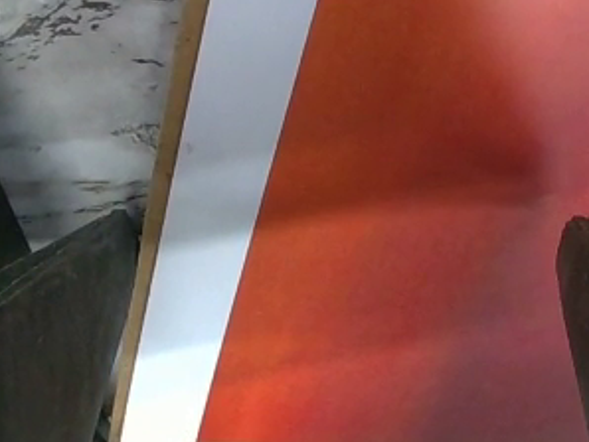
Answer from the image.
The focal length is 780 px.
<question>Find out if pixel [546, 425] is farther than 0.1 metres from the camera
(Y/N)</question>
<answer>Y</answer>
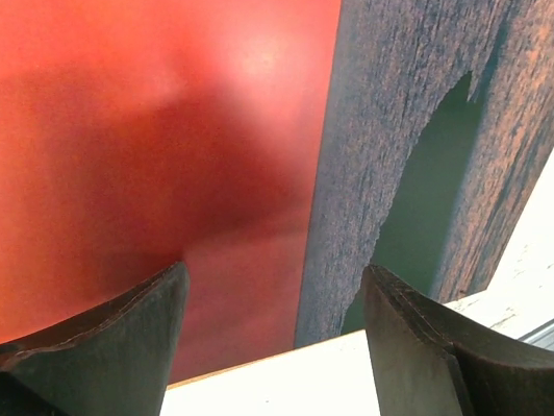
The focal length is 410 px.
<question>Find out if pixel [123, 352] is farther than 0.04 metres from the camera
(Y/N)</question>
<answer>Y</answer>
